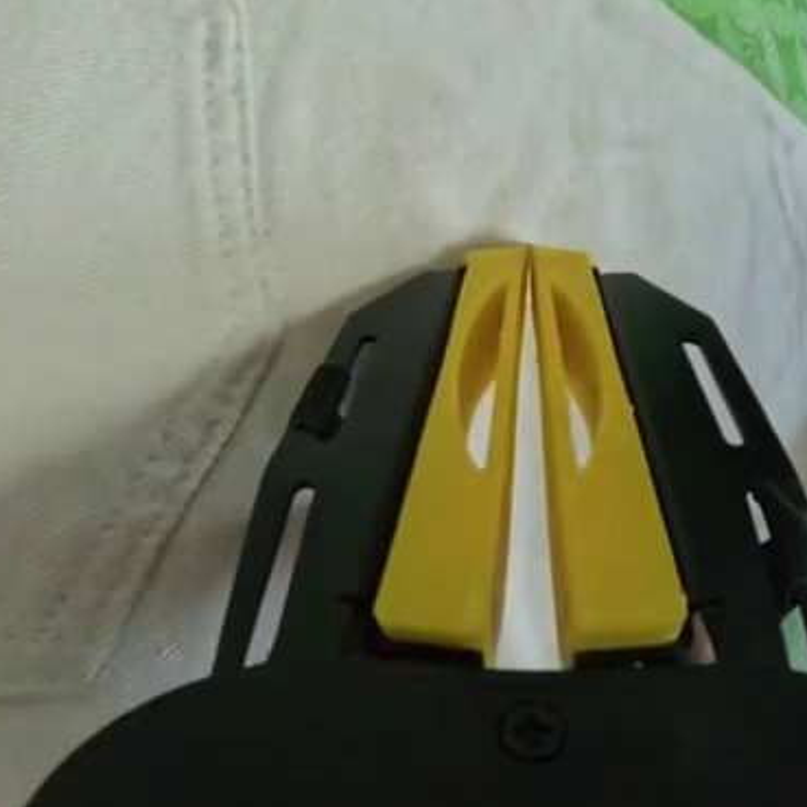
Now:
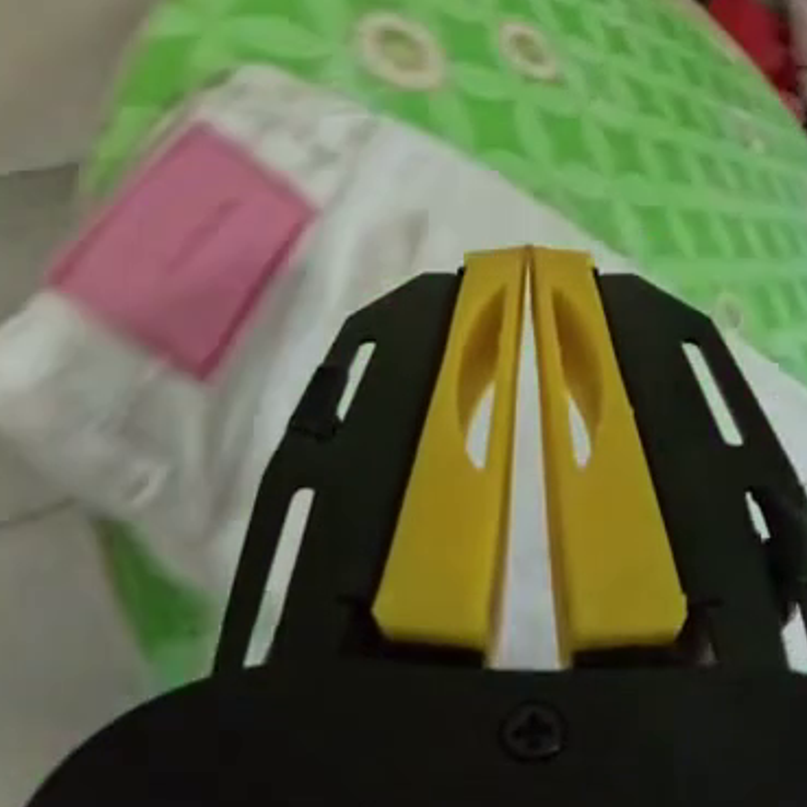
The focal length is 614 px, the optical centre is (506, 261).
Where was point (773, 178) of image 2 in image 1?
out of view
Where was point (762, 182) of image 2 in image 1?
out of view
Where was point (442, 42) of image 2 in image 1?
out of view
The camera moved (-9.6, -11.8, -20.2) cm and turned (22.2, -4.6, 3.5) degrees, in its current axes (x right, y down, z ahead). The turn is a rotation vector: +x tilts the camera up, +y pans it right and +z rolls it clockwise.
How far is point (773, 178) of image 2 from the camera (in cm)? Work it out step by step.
Same point in image 1: out of view, so can't triangulate
Estimated depth ≈ 84.4 cm
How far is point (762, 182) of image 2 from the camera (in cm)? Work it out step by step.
Same point in image 1: out of view, so can't triangulate
Estimated depth ≈ 80.3 cm
